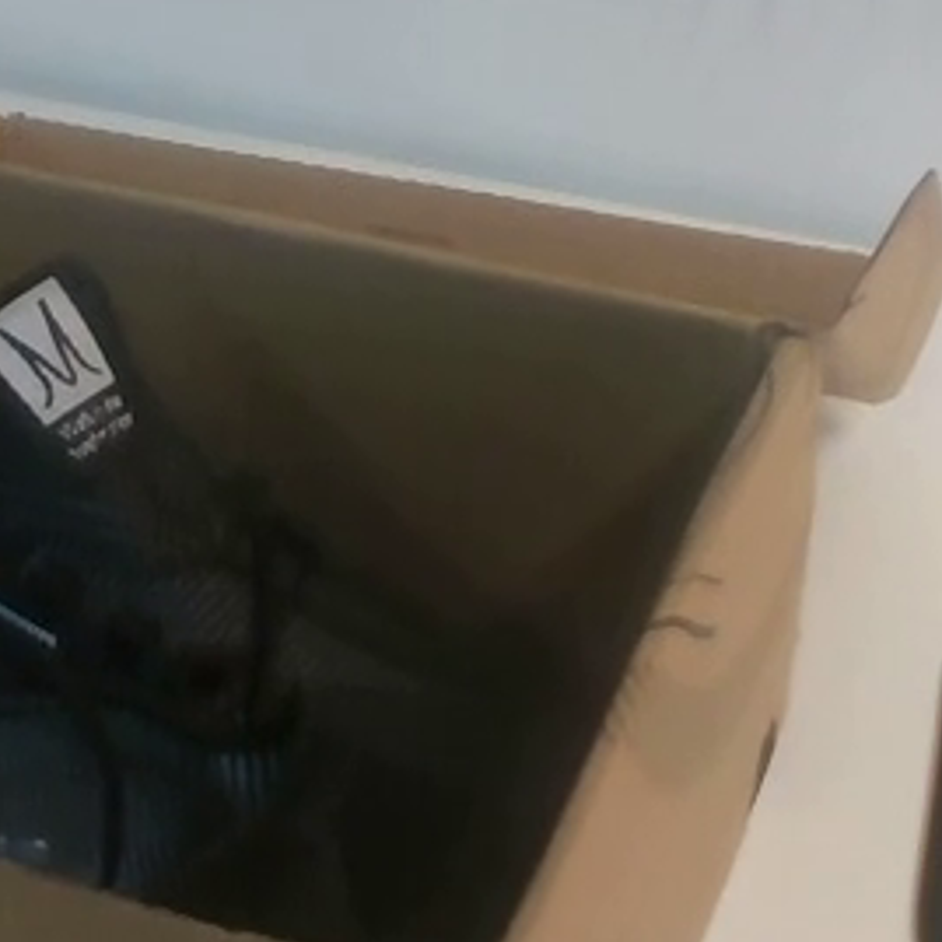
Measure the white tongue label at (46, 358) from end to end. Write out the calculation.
Actual size ~ 2.7 cm
Opposite edges: (11, 305), (79, 407)
Size in the image = sqrt((79 - 11)**2 + (407 - 305)**2) = 123 px
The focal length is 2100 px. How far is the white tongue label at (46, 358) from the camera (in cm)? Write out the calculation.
Depth = focal length * actual size / size in the image = 2100 * 2.7 / 123 = 46.1 cm
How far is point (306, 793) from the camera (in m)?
0.425
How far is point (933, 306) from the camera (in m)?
0.646
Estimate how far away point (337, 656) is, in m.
0.440
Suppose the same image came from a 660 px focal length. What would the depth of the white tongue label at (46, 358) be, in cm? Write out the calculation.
Depth = focal length * actual size / size in the image = 660 * 2.7 / 123 = 14.5 cm
